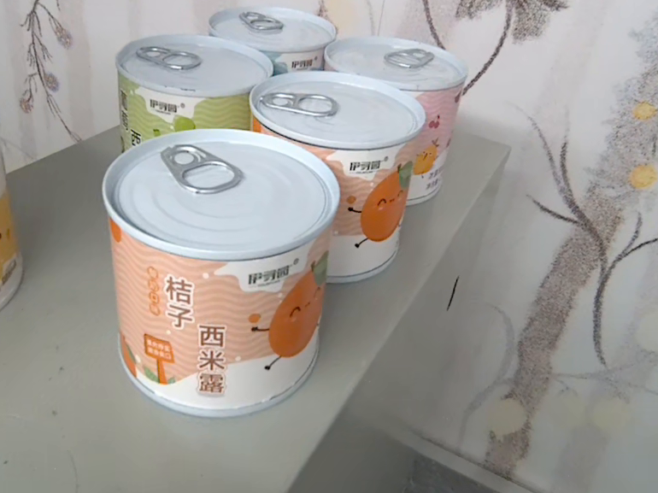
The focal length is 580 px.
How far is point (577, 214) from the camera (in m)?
0.491
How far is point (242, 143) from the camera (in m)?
0.214
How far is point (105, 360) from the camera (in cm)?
20.6
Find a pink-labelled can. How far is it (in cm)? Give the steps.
Location: (351, 118)
Endpoints: (313, 71), (399, 239)
Apparent size = sqrt((399 - 313)**2 + (239 - 71)**2) = 189 px
True size ~ 8.5 cm
Distance from the camera = focal length * true size / apparent size = 580 * 8.5 / 189 = 26.1 cm
